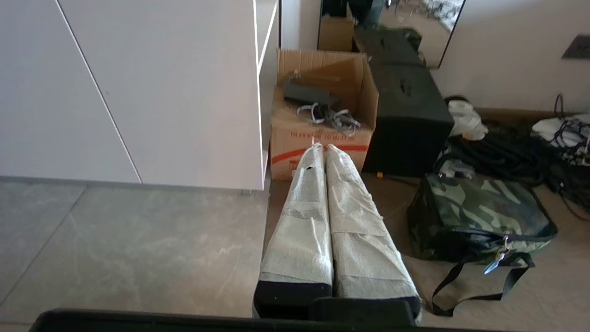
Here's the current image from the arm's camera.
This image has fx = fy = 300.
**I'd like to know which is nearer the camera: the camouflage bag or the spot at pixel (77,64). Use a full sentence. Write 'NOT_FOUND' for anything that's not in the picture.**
Measured from the camera, the closer of the camouflage bag and the spot at pixel (77,64) is the spot at pixel (77,64).

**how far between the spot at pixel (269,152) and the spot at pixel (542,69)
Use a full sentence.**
The spot at pixel (269,152) and the spot at pixel (542,69) are 115.6 centimetres apart.

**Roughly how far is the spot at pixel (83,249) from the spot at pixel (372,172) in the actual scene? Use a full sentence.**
From the spot at pixel (83,249) to the spot at pixel (372,172) it is 93.3 centimetres.

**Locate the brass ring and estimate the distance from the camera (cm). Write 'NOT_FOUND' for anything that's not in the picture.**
NOT_FOUND

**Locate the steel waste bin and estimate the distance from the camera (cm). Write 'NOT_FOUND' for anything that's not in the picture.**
NOT_FOUND

